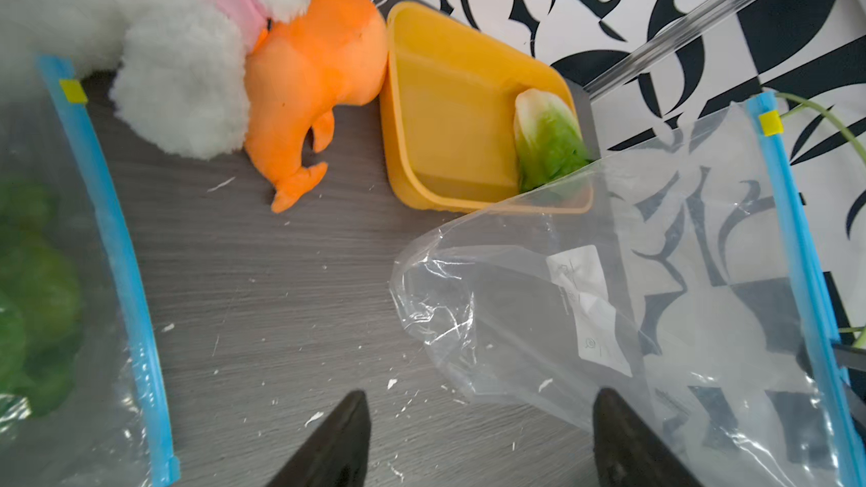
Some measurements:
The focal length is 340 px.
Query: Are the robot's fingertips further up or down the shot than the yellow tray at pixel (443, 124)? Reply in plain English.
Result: The robot's fingertips are further down in the shot.
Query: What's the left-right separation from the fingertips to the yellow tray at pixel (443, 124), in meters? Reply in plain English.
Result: The side-to-side move that centers the gripper on the yellow tray at pixel (443, 124) is 0.045 m left.
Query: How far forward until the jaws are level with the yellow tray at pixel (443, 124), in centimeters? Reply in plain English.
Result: To be level with the yellow tray at pixel (443, 124), the gripper must still advance 43.3 cm.
